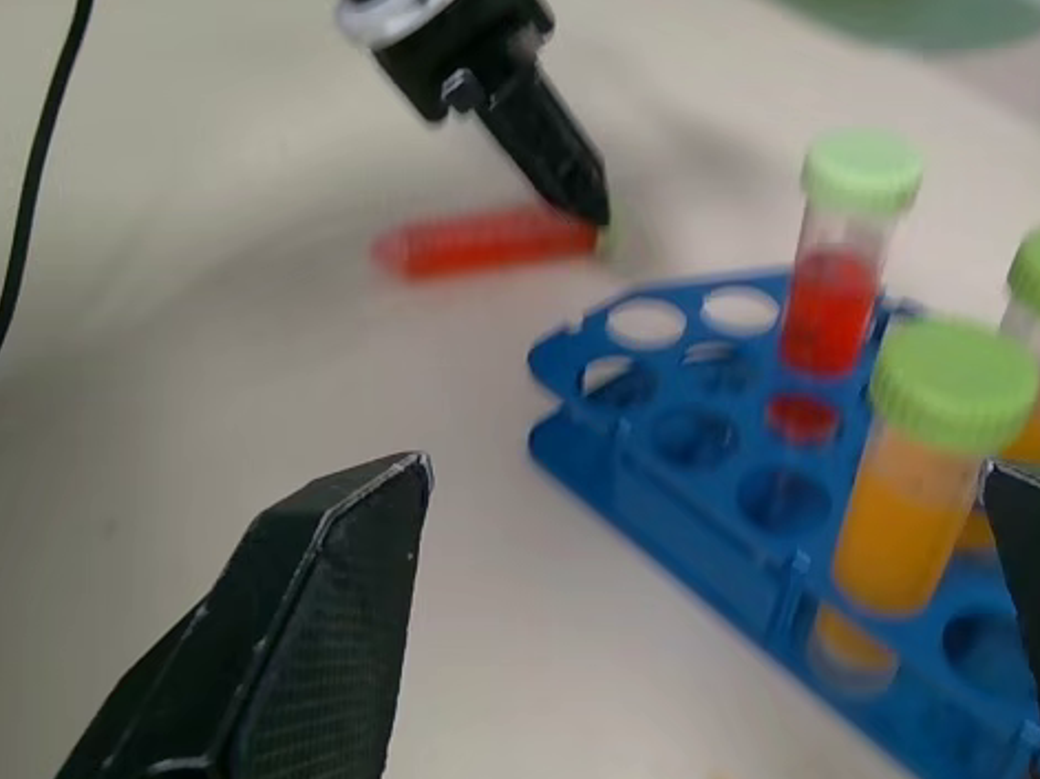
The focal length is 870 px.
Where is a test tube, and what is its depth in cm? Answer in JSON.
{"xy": [857, 173], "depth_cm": 25.2}
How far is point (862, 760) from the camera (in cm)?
25.0
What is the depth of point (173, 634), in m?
0.06
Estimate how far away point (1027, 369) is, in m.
0.19
